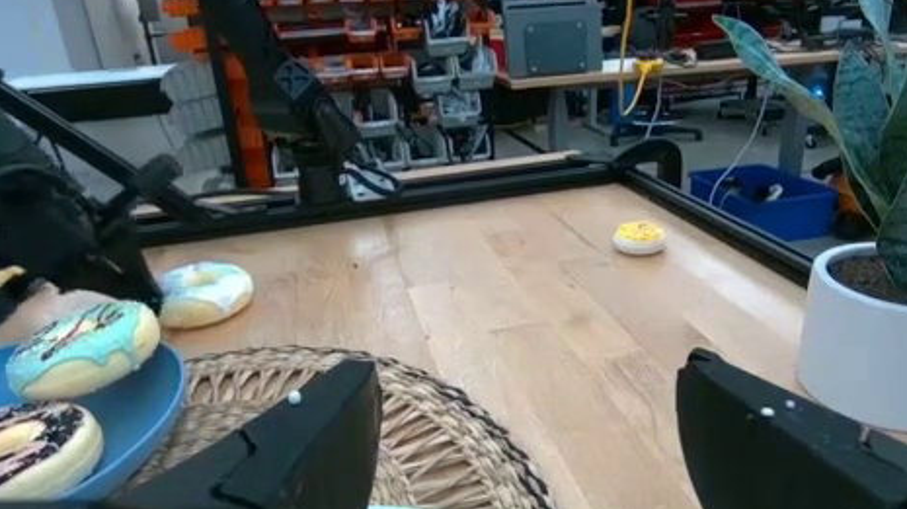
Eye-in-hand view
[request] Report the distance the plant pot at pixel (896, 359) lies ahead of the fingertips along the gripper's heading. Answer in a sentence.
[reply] Looking down the gripper's axis, the fingertips are behind the plant pot at pixel (896, 359) by 19.5 cm.
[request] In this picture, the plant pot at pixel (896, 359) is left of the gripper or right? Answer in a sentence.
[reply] In the photo, the plant pot at pixel (896, 359) is found to the right of the gripper.
